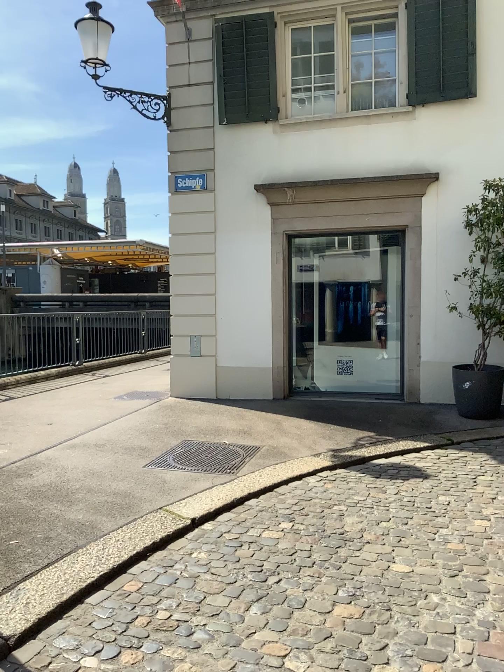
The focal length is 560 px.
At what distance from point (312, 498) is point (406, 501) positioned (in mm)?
652

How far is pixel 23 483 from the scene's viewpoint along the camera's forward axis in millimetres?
4070

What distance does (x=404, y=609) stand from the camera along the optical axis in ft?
8.38

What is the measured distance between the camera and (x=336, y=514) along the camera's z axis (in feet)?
12.1

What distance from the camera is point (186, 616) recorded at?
259cm

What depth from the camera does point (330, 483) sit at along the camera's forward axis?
4312mm

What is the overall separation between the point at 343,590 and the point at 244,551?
27.3 inches

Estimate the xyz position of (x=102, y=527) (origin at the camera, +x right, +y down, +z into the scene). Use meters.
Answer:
(-0.92, 1.19, 3.44)

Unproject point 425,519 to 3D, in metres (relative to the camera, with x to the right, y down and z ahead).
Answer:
(1.08, 1.16, 3.50)

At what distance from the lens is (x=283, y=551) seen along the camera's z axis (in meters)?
3.20

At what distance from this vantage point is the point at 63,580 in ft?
9.55

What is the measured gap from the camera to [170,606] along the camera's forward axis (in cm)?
268

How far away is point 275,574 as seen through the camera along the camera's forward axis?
9.62 feet

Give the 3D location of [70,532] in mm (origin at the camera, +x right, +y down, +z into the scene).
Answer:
(-1092, 1192, 3361)
